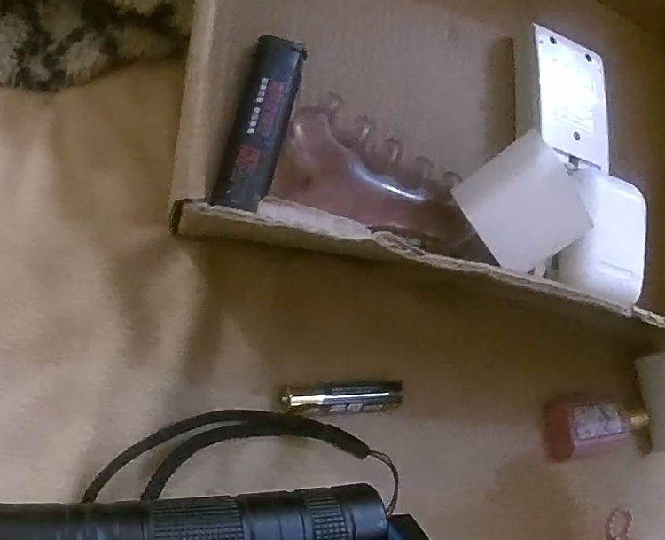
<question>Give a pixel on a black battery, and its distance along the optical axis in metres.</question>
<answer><268, 125>, 0.20 metres</answer>
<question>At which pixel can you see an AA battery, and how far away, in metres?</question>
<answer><343, 397>, 0.18 metres</answer>
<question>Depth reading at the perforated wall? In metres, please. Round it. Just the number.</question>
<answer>perforated wall not found</answer>
